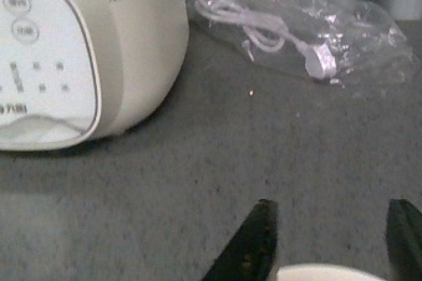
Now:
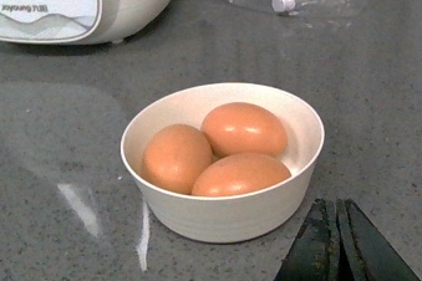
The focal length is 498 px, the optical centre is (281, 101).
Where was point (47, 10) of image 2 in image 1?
[27, 111]
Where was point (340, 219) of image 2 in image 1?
on the gripper
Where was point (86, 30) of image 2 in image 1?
[81, 133]
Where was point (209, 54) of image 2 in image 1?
[241, 151]
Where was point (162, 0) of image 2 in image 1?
[174, 73]
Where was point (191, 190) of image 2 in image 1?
out of view
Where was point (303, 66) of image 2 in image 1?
[366, 172]
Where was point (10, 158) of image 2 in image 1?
out of view
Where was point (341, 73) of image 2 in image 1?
[418, 185]
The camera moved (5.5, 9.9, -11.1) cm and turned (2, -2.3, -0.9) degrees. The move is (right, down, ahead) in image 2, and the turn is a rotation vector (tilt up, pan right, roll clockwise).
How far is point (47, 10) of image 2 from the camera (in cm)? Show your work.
Match in image 1: (27, 111)
Lens distortion: small
With the camera's turn undone = (27, 111) rotated by (-2, 2.3, 0.9) degrees = (51, 124)
Shift in y = 124 - 10 = 114 px
Pixels from centre = 124 - 101 = 23 px
Depth = (focal length * move down - pixels from centre * move ahead) / shift = (498 * 9.9 - 23 * (-11.1)) / 114 = (4930.2 - (-255.3)) / 114 = 5185.5 / 114 = 45.5 cm
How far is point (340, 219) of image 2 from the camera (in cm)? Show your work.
Match in image 1: it moves with the camera, so can't triangulate
Estimated depth: about 9.1 cm
